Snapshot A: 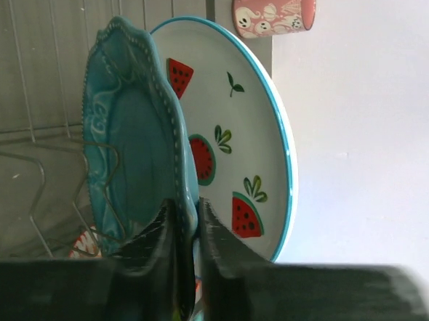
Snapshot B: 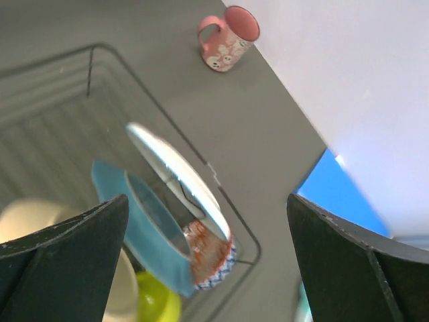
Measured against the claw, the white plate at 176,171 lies left.
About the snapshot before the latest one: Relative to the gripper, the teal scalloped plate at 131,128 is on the left.
